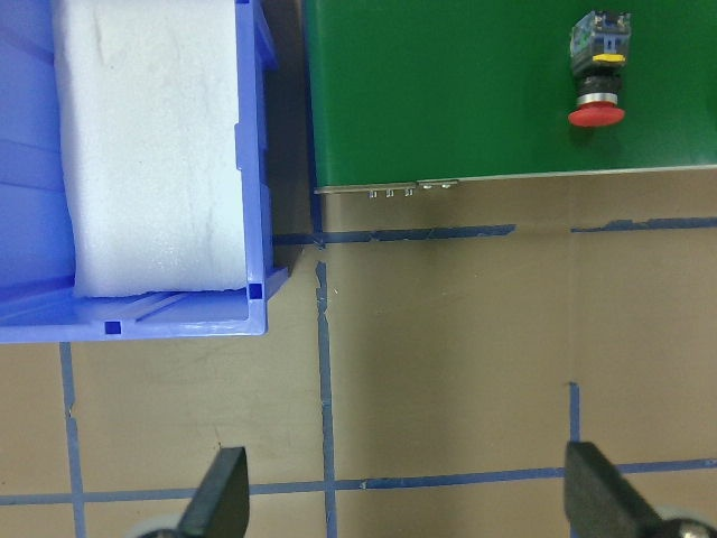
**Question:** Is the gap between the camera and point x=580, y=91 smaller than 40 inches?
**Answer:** yes

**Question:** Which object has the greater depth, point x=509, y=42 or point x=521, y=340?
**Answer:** point x=521, y=340

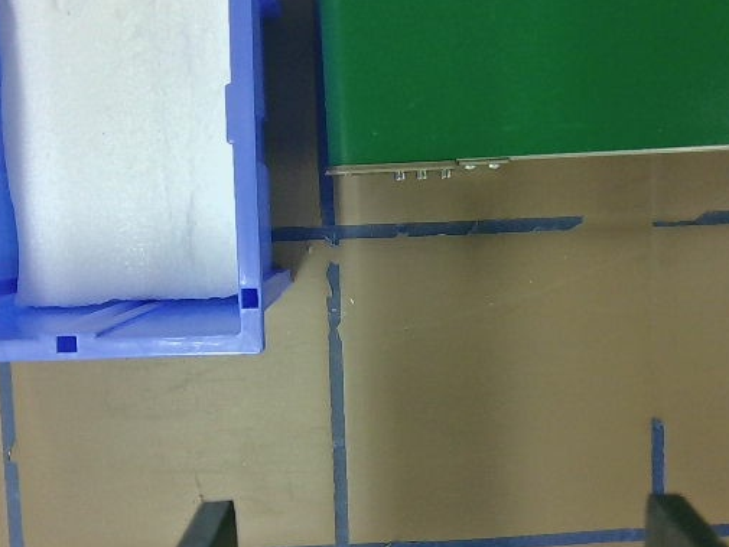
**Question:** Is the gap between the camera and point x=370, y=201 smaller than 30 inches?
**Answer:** yes

